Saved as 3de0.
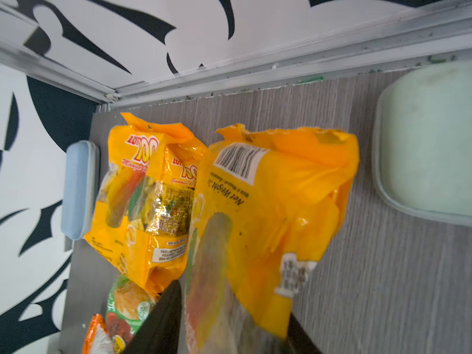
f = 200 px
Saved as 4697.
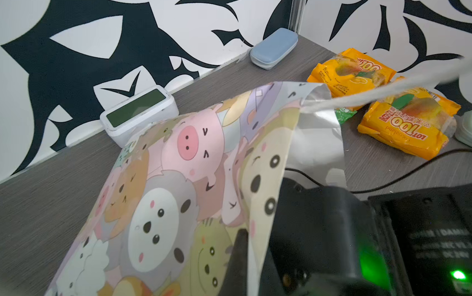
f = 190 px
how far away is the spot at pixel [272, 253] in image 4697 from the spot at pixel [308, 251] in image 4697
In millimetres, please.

~19 mm.

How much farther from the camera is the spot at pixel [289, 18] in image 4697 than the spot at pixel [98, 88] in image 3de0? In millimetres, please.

209 mm.

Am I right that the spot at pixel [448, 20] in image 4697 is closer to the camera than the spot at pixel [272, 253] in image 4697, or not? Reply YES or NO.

NO.

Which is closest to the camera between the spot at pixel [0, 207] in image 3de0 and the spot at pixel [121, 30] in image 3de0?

The spot at pixel [121, 30] in image 3de0.

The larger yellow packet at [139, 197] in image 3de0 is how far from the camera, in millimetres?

~201 mm.

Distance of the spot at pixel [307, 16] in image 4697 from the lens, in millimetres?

~622 mm.

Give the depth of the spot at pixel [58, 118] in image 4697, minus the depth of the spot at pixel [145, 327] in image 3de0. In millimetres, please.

332 mm.

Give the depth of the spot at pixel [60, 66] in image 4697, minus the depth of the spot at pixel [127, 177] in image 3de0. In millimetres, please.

121 mm.

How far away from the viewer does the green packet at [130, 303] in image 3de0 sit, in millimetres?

~220 mm.

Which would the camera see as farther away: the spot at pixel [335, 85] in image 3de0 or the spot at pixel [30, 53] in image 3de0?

The spot at pixel [30, 53] in image 3de0.

